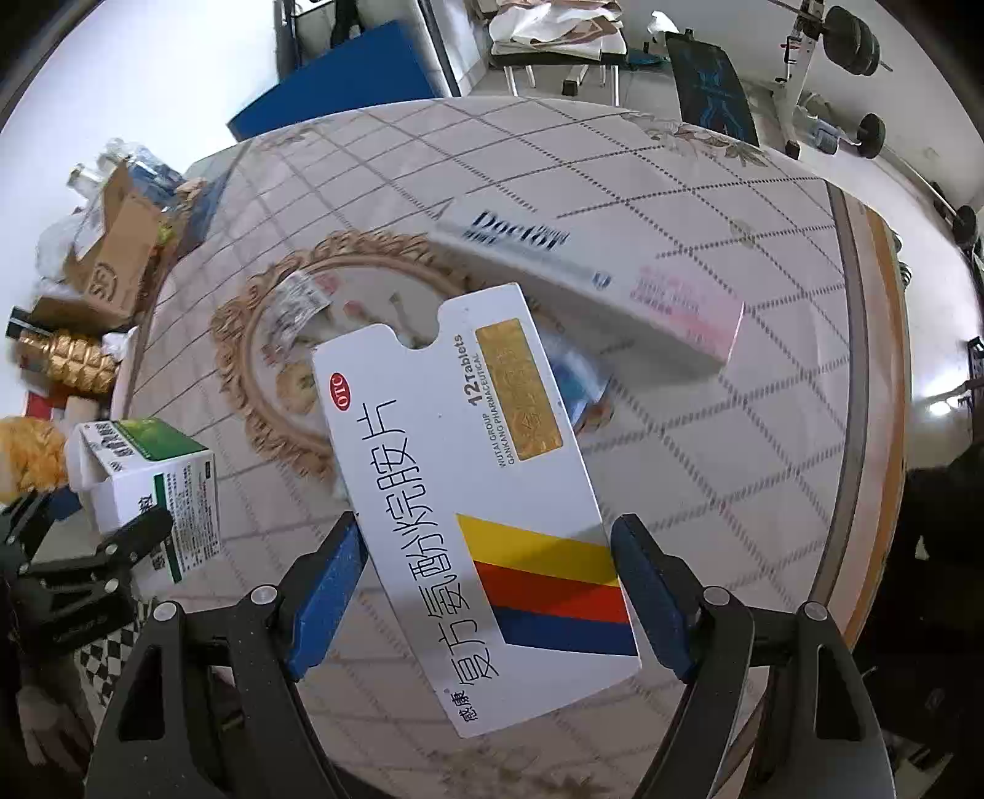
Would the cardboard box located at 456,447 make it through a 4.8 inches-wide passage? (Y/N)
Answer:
Y
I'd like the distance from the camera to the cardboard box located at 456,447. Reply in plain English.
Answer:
Looking through the camera, the cardboard box located at 456,447 is about 10.9 centimeters away.
